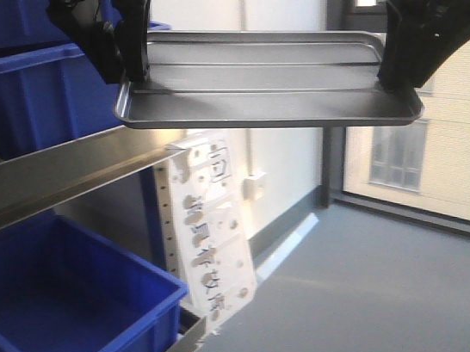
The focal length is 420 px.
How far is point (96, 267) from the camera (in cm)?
106.9
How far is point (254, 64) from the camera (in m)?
0.384
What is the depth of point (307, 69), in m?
0.385
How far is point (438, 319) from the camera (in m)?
1.383
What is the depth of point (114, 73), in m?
0.346
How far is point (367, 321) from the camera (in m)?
1.397
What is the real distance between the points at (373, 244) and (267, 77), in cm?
157.9
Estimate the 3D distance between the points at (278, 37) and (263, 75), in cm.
6.8
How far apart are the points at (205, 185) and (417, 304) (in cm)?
83.3
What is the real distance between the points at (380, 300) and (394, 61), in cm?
128.4
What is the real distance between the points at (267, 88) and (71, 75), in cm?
48.7
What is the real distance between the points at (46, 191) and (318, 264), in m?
1.173
